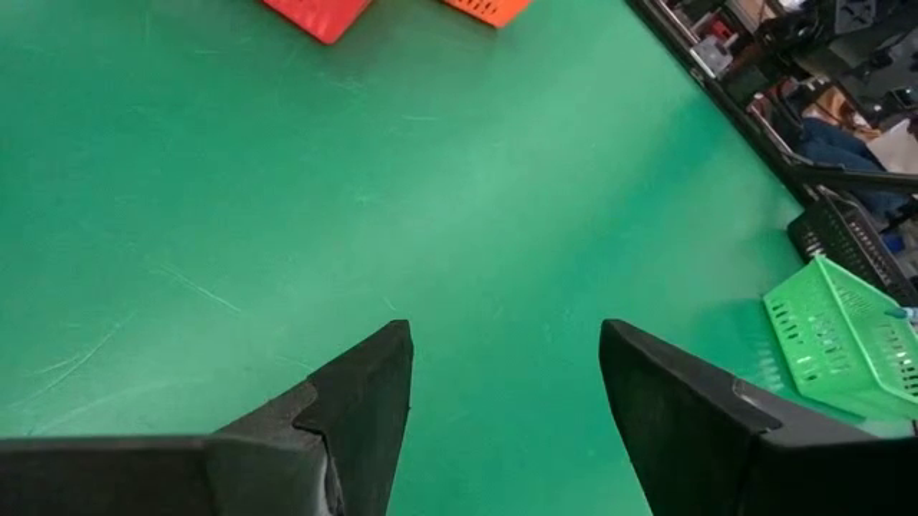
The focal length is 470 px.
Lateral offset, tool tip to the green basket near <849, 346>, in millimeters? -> right: 269
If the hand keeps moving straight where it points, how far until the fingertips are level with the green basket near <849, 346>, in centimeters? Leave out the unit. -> 19.6
